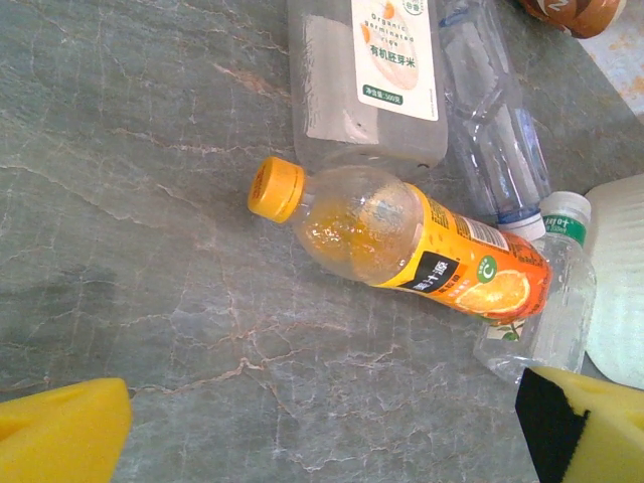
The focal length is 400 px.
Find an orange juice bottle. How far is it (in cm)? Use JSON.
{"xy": [363, 221], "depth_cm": 19.7}
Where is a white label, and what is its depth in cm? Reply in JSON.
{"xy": [392, 32], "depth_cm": 22.7}
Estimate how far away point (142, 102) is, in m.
0.201
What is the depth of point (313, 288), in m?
0.240
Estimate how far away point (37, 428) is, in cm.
7.0
